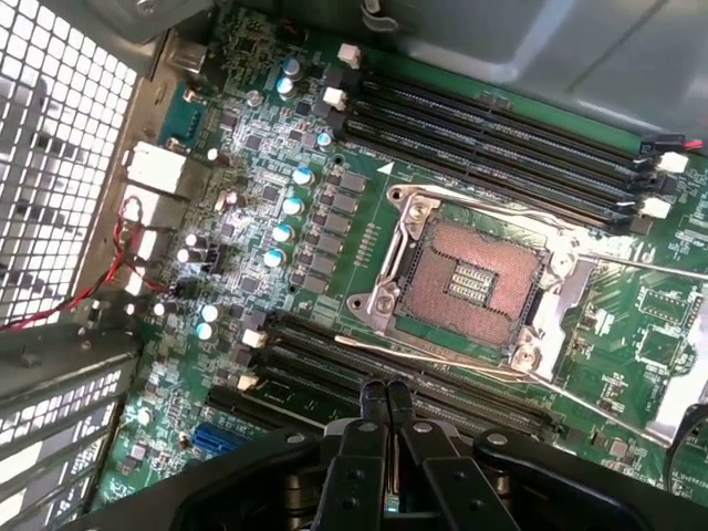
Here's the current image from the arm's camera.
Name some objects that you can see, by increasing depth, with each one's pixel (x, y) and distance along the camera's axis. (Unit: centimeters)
red wire: [118, 261], 20.4 cm
green motherboard: [304, 221], 21.2 cm

